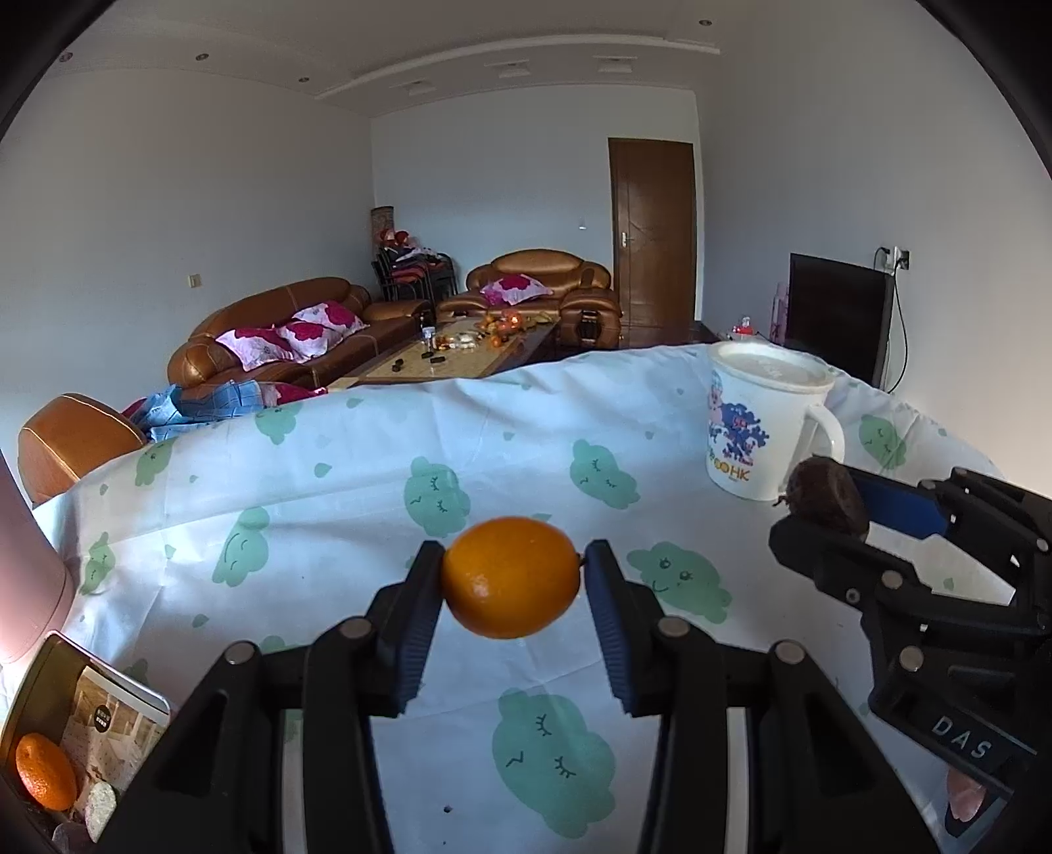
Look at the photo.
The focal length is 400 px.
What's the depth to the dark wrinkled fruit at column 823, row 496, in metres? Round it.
About 0.10 metres
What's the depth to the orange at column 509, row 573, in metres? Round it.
About 0.10 metres
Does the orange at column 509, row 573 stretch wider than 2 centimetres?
Yes
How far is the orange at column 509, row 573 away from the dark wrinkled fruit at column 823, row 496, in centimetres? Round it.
About 10 centimetres
